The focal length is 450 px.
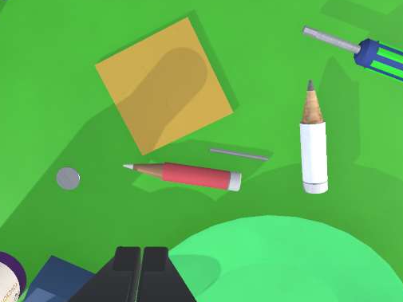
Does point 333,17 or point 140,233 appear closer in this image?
point 333,17

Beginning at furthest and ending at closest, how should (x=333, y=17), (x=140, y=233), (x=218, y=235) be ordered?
1. (x=140, y=233)
2. (x=218, y=235)
3. (x=333, y=17)

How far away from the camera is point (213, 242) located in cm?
36.1

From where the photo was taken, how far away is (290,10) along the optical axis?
1.095 feet

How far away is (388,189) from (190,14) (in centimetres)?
20.9

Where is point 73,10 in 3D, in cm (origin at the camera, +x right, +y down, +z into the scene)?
(-9.7, -10.7, 33.7)

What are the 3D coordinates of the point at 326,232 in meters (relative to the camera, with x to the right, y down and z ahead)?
(0.096, 0.063, 0.352)

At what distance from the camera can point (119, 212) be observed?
0.38 metres

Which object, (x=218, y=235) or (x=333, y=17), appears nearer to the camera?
(x=333, y=17)

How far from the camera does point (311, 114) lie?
1.105 feet

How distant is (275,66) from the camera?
1.129ft

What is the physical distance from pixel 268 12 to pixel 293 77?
52mm

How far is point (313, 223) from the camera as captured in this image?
13.72 inches

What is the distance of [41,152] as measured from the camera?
1.200ft

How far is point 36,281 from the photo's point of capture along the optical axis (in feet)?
1.14

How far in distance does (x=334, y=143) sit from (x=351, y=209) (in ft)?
0.19

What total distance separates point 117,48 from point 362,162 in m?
0.21
